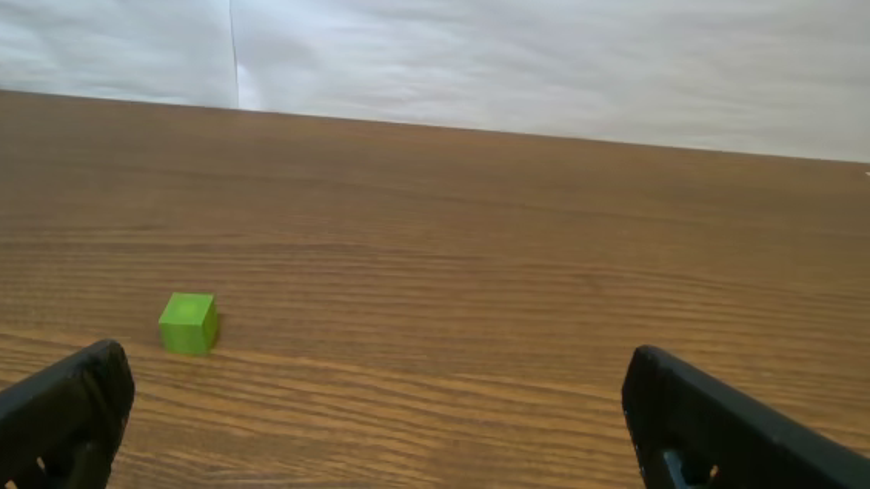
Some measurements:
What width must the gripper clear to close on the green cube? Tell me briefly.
35 millimeters, roughly.
